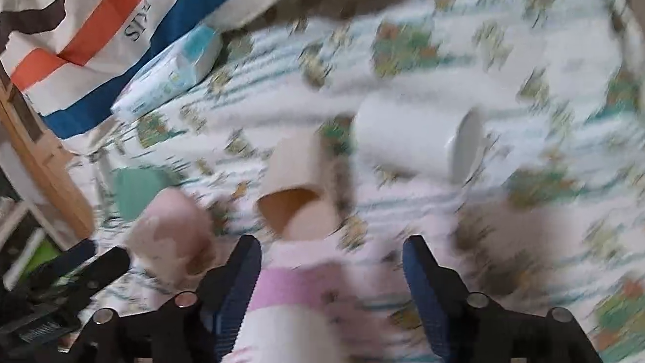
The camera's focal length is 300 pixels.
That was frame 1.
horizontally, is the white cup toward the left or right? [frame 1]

right

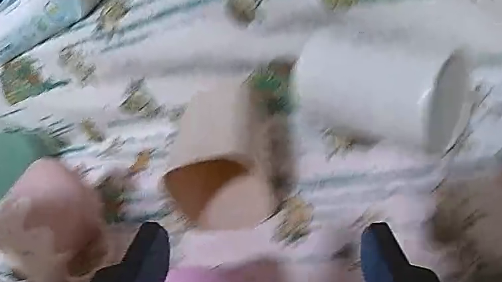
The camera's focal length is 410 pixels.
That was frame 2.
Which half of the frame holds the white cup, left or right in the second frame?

right

